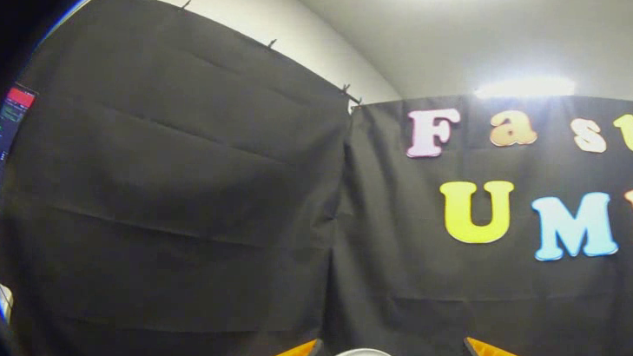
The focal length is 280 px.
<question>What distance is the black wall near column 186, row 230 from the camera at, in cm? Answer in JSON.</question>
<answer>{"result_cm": 89.3}</answer>
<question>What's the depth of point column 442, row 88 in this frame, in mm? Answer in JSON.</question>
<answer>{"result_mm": 3212}</answer>
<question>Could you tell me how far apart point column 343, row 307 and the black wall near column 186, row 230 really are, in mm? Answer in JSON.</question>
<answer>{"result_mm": 739}</answer>
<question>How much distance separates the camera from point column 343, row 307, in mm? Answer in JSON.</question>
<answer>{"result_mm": 1099}</answer>
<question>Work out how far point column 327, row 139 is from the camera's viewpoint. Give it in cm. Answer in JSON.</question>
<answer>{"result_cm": 152.4}</answer>
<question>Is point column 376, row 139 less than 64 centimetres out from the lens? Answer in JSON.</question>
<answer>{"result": false}</answer>
